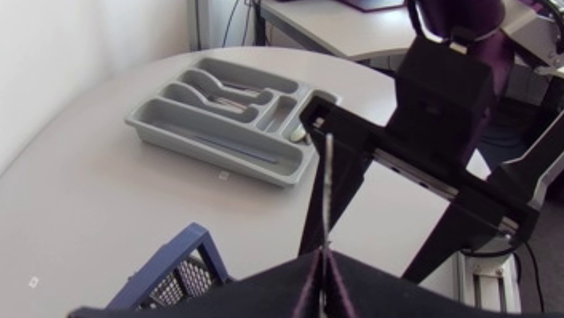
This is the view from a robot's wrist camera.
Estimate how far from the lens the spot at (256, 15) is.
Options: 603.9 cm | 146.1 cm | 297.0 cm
146.1 cm
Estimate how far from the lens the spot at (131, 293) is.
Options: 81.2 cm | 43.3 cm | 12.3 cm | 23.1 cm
23.1 cm
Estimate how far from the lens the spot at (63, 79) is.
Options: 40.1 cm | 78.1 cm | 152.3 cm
78.1 cm
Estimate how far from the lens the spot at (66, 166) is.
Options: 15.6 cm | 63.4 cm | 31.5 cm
63.4 cm
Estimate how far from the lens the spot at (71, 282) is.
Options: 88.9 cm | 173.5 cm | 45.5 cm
45.5 cm
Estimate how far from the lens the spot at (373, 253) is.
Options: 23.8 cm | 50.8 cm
50.8 cm
